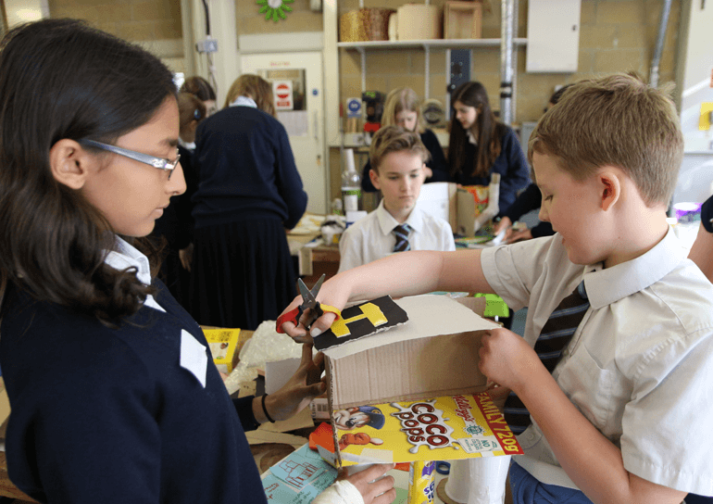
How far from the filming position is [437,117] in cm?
523

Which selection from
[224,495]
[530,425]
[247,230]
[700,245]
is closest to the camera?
[224,495]

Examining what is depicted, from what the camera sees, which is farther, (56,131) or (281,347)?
(281,347)

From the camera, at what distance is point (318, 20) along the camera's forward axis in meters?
5.18

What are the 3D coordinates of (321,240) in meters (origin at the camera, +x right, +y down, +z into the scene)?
(-0.20, -0.07, 2.97)

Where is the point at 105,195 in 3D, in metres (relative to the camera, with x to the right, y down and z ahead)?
(-0.32, -0.07, 0.64)

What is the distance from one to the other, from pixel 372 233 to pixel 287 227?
0.71 metres

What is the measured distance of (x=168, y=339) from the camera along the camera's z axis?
65 cm

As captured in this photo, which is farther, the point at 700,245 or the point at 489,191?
the point at 489,191

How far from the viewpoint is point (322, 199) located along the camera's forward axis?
5.59 meters

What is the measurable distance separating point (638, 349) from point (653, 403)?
0.07m

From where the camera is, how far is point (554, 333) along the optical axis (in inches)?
34.1

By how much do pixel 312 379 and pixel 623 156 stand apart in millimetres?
715

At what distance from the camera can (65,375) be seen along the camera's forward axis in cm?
54

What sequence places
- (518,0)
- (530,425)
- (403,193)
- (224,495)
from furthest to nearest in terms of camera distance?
1. (518,0)
2. (403,193)
3. (530,425)
4. (224,495)

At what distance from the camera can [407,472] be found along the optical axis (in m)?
1.00

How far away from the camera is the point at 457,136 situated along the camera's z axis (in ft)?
11.3

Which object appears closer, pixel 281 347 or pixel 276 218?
pixel 281 347

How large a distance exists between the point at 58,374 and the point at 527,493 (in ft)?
2.55

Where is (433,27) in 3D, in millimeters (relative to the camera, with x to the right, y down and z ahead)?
(745, -2165, 4859)

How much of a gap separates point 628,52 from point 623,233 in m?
5.15

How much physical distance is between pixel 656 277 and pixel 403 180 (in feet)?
4.91

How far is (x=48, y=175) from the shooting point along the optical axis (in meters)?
0.57
